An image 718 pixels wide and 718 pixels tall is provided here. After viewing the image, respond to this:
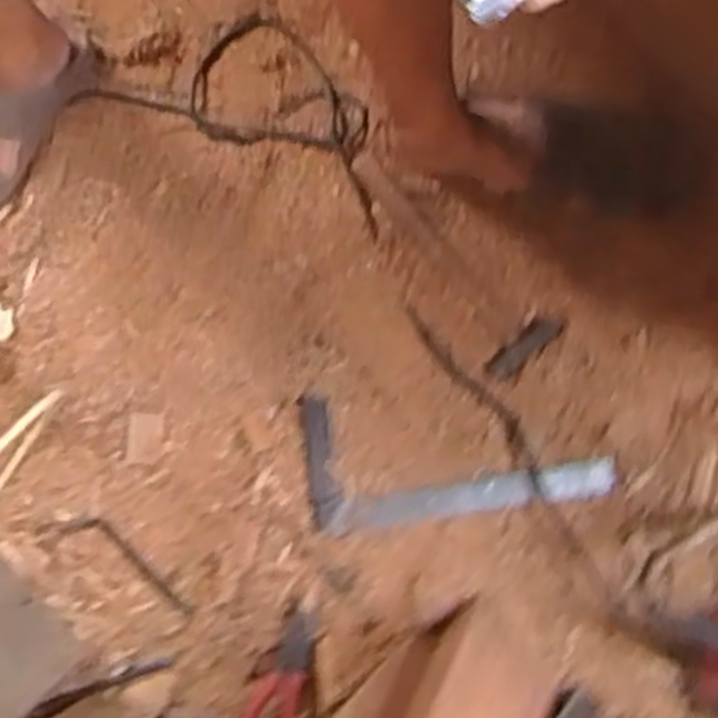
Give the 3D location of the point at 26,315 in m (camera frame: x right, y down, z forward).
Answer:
(-0.330, -0.046, 1.033)

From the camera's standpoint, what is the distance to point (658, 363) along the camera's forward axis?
1015 mm

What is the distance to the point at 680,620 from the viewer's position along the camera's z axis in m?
0.95

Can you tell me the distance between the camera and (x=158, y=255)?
1060mm

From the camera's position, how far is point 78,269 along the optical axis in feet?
3.44

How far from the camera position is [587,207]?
1.04 meters

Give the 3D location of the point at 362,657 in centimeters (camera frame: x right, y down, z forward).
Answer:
(0.5, 27.1, 96.9)

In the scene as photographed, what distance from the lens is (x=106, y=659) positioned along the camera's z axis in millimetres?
1019

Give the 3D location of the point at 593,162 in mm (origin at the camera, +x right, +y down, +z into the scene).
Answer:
(247, -206, 1033)

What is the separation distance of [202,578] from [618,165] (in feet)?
1.93

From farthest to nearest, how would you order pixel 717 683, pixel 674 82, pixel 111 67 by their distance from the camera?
1. pixel 111 67
2. pixel 674 82
3. pixel 717 683

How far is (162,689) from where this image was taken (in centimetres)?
101.3

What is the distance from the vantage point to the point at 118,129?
3.571 ft

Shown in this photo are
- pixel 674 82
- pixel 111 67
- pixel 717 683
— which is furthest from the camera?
pixel 111 67

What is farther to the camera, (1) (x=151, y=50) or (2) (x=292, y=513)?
(1) (x=151, y=50)

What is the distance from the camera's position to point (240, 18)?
1129mm

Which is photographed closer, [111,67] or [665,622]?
[665,622]

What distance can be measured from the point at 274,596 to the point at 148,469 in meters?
0.17

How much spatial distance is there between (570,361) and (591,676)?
298 mm

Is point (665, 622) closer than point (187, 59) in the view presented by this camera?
Yes

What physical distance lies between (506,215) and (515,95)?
0.13 metres

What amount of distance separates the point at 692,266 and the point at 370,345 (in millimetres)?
339

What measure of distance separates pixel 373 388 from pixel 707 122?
435 mm
